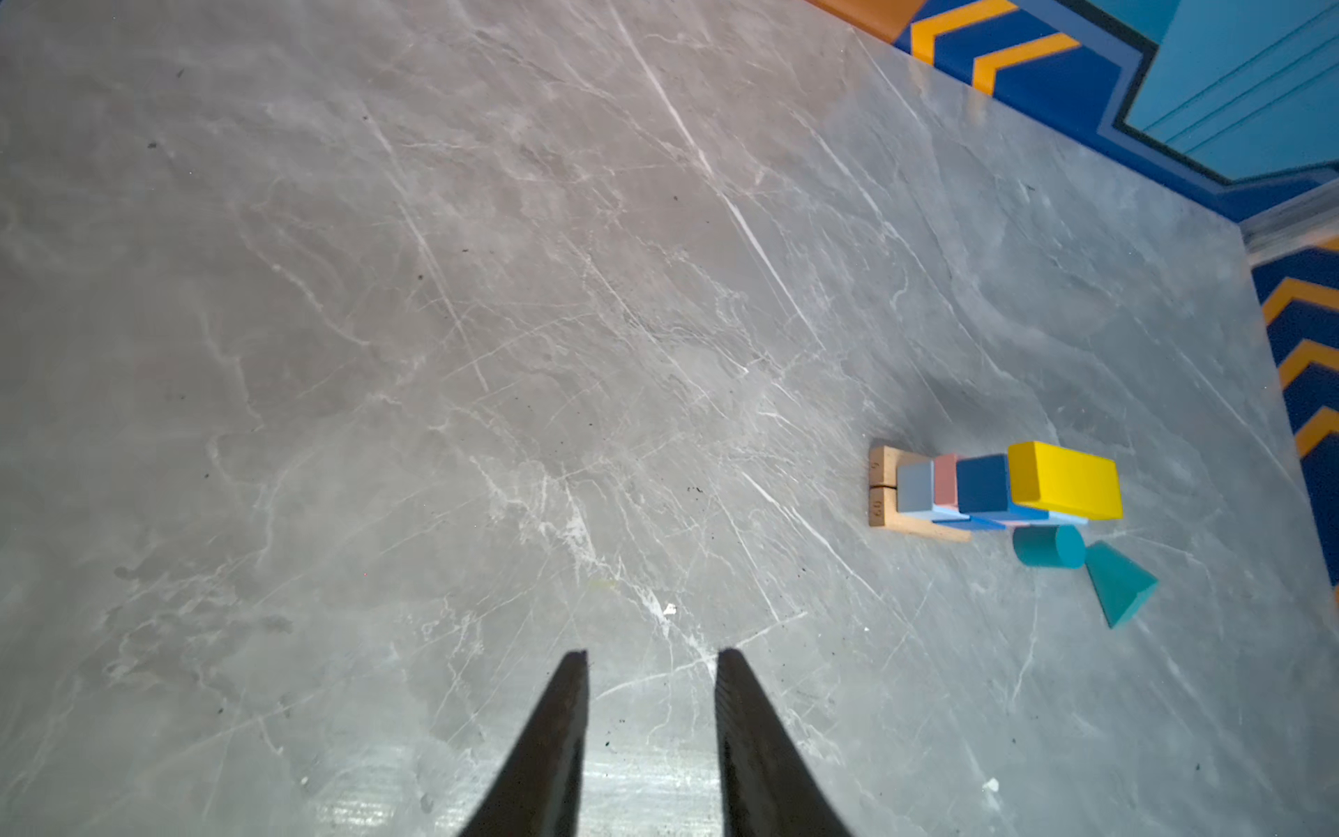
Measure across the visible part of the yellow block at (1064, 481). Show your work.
True size: about 3.3 cm
Edges: (1059, 511), (1071, 450)
Size in the image = sqrt((1071 - 1059)^2 + (511 - 450)^2) = 62 px
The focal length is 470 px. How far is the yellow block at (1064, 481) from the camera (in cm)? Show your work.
Distance = focal length * true size / size in the image = 470 * 3.3 / 62 = 25.0 cm
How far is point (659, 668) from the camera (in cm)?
26.2
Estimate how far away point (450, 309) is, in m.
0.273
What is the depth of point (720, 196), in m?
0.352
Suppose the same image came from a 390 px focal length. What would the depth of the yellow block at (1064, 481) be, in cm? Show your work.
Distance = focal length * true size / size in the image = 390 * 3.3 / 62 = 20.8 cm
